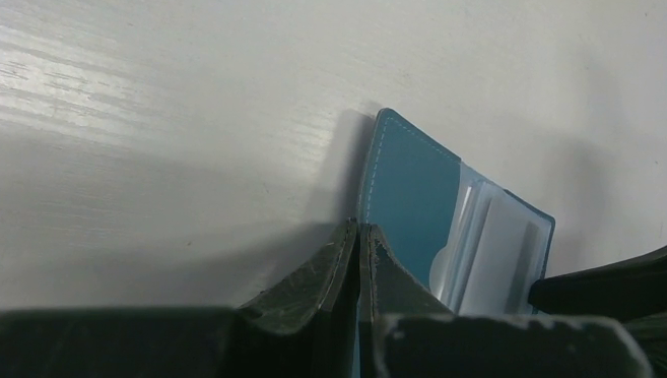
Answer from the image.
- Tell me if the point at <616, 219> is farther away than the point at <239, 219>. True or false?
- True
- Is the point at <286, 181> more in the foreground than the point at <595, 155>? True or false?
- True
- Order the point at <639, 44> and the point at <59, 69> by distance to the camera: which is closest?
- The point at <59, 69>
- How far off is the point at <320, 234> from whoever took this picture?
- 16 centimetres
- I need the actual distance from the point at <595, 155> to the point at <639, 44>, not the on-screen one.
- 12 centimetres
